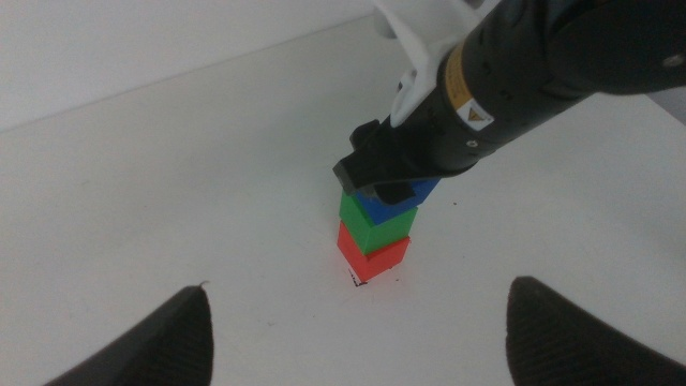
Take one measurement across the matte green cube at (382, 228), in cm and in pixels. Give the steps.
Physical size ≈ 6.2 cm
Edge pixels: (343, 221), (408, 234)
Size in pixels = √((408 − 343)² + (234 − 221)²) = 66 px
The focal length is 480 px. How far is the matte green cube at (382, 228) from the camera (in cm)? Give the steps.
Distance from the camera = focal length × physical size / size in pixels = 480 × 6.2 / 66 = 45.1 cm
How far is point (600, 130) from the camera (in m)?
0.630
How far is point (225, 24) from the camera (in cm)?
63.1
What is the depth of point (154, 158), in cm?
56.8
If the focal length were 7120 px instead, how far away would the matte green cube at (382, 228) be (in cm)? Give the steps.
Distance from the camera = focal length × physical size / size in pixels = 7120 × 6.2 / 66 = 668.8 cm
